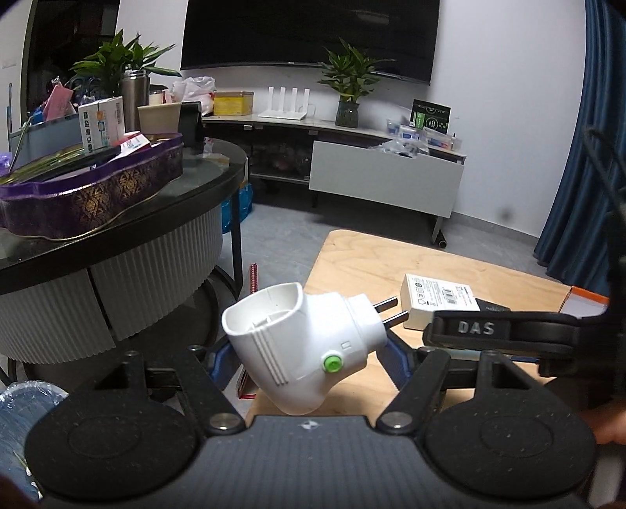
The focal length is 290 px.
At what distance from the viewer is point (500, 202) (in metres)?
1.42

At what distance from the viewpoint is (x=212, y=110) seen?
1.28m

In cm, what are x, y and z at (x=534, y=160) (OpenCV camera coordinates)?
(124.8, -60.8, 120.7)

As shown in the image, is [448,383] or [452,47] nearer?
[448,383]

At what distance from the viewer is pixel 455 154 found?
1.04m

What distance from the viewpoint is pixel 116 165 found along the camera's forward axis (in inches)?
10.06

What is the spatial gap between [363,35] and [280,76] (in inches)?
19.21

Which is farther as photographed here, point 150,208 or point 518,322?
point 150,208

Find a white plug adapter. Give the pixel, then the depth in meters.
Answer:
(301, 345), 0.110 meters

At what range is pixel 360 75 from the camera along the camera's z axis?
1.06m

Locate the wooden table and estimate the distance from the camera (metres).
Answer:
[372, 262], 0.372 metres

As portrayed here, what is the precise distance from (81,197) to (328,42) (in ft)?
4.54

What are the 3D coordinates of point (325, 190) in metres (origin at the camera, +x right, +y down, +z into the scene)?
(0.052, -0.313, 1.141)

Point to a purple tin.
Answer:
(90, 192)

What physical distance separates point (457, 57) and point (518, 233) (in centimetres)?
108.4

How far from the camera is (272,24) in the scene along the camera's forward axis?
1.09 meters

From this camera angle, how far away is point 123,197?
28.0 centimetres

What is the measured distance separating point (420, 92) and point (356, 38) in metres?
0.42

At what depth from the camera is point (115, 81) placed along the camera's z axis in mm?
460

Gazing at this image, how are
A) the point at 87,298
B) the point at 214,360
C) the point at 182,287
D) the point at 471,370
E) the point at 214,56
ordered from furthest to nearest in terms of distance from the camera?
the point at 214,56
the point at 182,287
the point at 87,298
the point at 214,360
the point at 471,370
